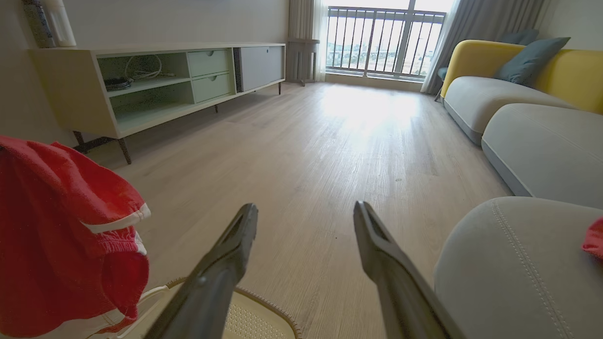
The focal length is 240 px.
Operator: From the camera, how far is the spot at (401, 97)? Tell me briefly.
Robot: Maybe 285.2 centimetres.
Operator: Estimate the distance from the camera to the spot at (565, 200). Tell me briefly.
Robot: The camera is 72.2 centimetres from the spot at (565, 200).
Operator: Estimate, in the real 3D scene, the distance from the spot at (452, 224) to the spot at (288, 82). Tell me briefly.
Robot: They're about 299.4 centimetres apart.
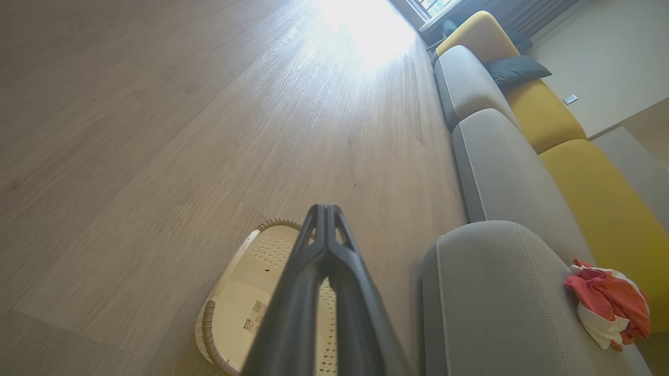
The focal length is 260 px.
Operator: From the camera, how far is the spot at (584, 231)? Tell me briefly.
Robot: Maybe 127.7 centimetres.
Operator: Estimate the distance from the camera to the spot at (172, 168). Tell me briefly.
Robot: The camera is 51.8 centimetres from the spot at (172, 168).
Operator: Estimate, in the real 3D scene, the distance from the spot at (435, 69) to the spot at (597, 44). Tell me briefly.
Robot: They're about 140.6 centimetres apart.
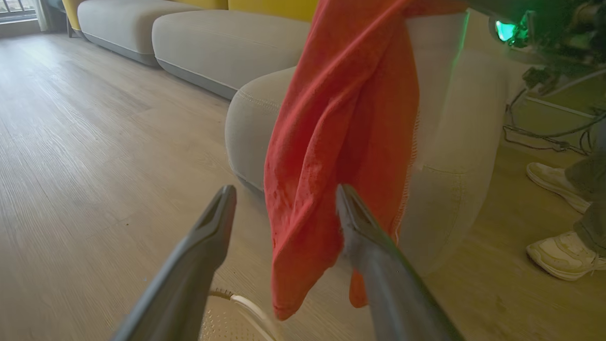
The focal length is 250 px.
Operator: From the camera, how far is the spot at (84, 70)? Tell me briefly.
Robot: Maybe 151.7 centimetres.
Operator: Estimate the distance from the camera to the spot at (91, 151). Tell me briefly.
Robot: The camera is 88.9 centimetres from the spot at (91, 151).
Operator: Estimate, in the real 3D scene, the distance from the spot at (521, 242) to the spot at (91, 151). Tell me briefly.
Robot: They're about 145.4 centimetres apart.
